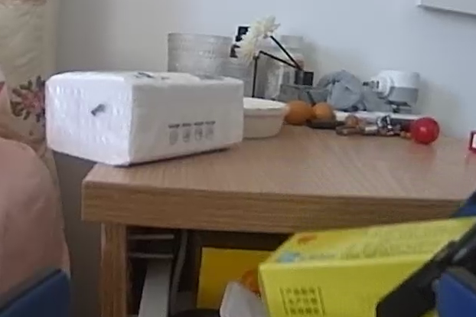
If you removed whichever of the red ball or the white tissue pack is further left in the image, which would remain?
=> the red ball
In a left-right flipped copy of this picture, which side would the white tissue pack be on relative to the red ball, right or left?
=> right
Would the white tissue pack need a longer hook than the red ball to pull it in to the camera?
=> no
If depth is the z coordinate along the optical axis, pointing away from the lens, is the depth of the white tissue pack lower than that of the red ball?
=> yes
